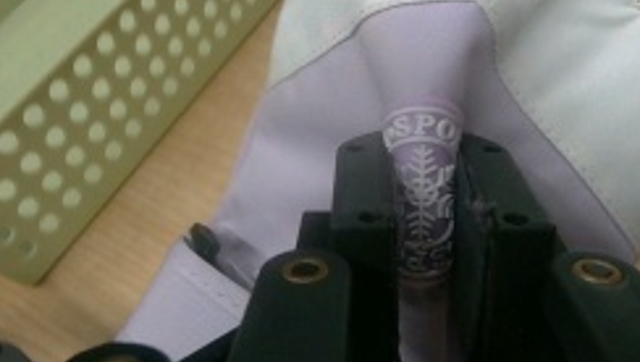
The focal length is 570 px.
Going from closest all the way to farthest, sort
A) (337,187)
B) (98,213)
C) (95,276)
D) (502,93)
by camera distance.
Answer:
1. (337,187)
2. (502,93)
3. (95,276)
4. (98,213)

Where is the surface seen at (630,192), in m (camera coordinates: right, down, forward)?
(0.066, 0.003, 0.116)

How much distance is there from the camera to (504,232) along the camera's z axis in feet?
0.236

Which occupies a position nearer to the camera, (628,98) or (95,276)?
(628,98)

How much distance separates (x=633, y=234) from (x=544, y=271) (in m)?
0.061

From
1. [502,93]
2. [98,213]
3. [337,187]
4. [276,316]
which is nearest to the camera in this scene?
[276,316]

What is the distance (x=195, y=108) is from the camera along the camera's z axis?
0.323m

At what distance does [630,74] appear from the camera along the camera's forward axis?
113 millimetres

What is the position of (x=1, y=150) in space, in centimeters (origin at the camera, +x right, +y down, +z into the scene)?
(-12.8, -1.2, 23.9)

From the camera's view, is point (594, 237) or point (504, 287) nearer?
point (504, 287)

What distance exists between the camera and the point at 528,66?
0.368ft

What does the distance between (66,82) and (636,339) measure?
24.8cm

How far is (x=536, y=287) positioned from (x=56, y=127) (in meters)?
0.235

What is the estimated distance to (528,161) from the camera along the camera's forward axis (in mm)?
116

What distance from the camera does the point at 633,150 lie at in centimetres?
11.5

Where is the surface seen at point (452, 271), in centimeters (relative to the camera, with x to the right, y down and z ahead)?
(2.2, 1.5, 9.3)

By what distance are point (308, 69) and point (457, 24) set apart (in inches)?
1.44

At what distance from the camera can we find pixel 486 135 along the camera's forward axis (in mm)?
114

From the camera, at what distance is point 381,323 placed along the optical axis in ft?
0.257

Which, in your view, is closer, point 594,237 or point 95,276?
point 594,237

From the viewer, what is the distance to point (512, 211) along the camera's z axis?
0.248 feet

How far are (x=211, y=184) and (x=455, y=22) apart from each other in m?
0.213

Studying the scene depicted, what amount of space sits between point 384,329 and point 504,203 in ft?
0.079
